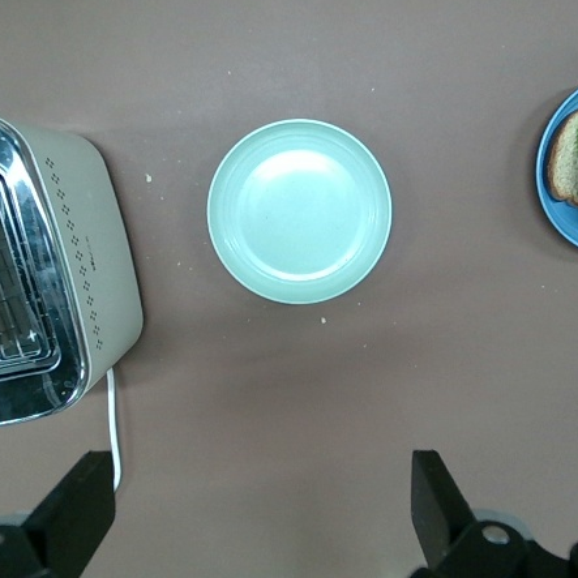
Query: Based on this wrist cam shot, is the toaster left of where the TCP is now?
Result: yes
